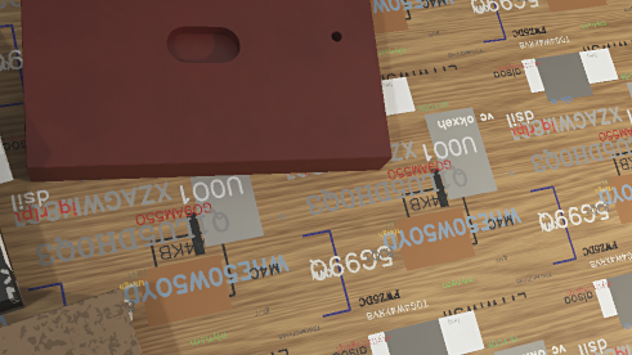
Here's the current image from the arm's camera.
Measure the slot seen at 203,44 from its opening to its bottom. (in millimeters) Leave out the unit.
9
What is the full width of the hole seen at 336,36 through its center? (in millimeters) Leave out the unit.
7
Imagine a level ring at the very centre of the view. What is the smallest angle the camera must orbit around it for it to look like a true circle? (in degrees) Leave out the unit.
23
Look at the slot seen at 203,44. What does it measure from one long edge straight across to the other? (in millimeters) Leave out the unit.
23
